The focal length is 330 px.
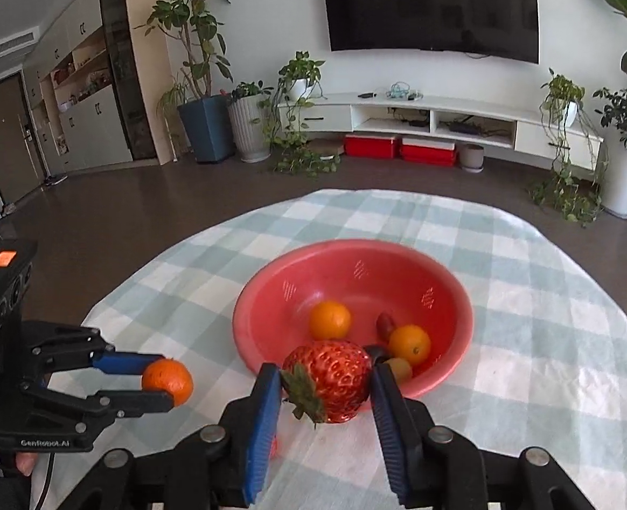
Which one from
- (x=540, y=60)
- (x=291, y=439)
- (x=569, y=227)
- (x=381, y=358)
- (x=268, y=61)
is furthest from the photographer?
(x=268, y=61)

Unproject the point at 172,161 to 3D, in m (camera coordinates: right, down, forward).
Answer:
(-1.387, -0.945, 2.965)

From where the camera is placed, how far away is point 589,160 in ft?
4.267

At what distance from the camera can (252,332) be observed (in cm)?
25.1

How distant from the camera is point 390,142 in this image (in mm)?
2029

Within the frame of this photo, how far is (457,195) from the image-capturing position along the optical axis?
1.604m

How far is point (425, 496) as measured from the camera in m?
0.059

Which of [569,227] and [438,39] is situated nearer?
[569,227]

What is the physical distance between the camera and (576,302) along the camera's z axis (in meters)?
0.297

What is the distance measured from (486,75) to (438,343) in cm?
210.1

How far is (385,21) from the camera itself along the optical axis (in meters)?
1.695

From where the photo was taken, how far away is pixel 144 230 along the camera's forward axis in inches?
70.53

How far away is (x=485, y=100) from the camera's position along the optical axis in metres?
1.753

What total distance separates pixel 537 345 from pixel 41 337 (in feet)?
1.445

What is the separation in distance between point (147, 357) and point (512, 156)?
2355 millimetres

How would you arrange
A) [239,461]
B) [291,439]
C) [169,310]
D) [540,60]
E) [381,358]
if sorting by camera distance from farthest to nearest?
[540,60] > [169,310] > [381,358] > [291,439] > [239,461]

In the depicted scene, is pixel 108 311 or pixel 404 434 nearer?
pixel 404 434

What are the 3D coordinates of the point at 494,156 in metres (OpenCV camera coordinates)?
(1.217, -0.700, 1.941)

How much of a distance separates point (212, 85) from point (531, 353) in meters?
2.891

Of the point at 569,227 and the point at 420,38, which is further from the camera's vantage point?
the point at 420,38

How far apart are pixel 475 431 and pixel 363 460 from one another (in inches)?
3.54

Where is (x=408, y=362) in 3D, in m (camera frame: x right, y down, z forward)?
(0.076, 0.085, 0.248)

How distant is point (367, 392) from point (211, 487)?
0.223ft
